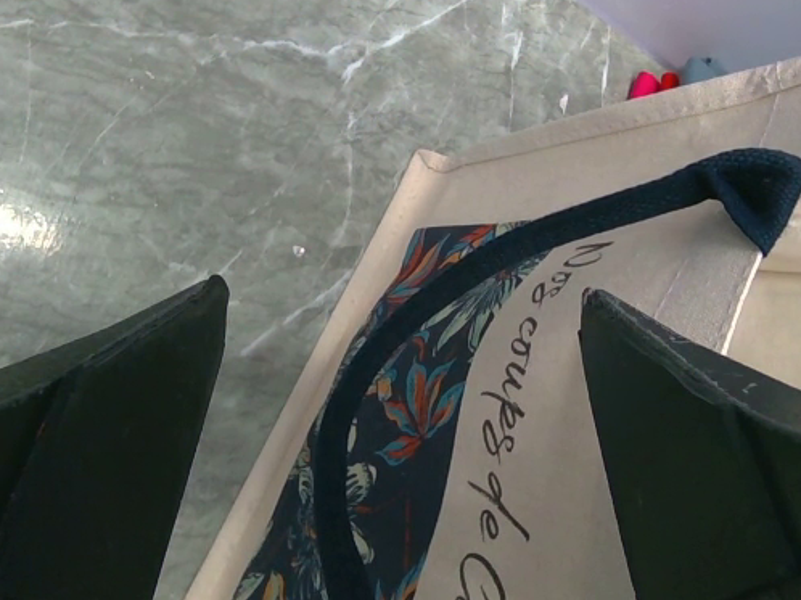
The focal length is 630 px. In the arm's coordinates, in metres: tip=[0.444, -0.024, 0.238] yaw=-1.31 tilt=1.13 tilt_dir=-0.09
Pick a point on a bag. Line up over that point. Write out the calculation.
Bag: at (447, 478)
Where the gripper would land: (172, 303)
Offset right in the image ≈ 0.063 m
Offset up in the image ≈ -0.063 m
Image right, in the arm's axes = (cos(yaw), sin(yaw)) = (cos(-1.31), sin(-1.31)) = (0.258, -0.966)
Image up, in the arm's axes = (-sin(yaw), cos(yaw)) = (0.966, 0.258)
Move = offset right × image right + offset up × image up = 0.063 × (0.258, -0.966) + (-0.063) × (0.966, 0.258) = (-0.045, -0.077) m
Goal = tip + move = (0.444, -0.024) + (-0.045, -0.077) = (0.399, -0.101) m
Length of the move = √((-0.045)² + (-0.077)²) = 0.089 m
Lined up already (within 0.02 m)? 0.089 ≥ 0.02, so no
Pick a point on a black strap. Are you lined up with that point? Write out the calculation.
Black strap: at (758, 184)
Where the gripper would land: (172, 303)
Offset right in the image ≈ 0.099 m
Offset up in the image ≈ 0.035 m
Image right, in the arm's axes = (cos(yaw), sin(yaw)) = (cos(-1.31), sin(-1.31)) = (0.258, -0.966)
Image up, in the arm's axes = (-sin(yaw), cos(yaw)) = (0.966, 0.258)
Move = offset right × image right + offset up × image up = 0.099 × (0.258, -0.966) + 0.035 × (0.966, 0.258) = (0.059, -0.087) m
Goal = tip + move = (0.444, -0.024) + (0.059, -0.087) = (0.503, -0.111) m
Length of the move = √(0.059² + (-0.087)²) = 0.105 m
Lined up (within 0.02 m)? 0.105 ≥ 0.02, so no
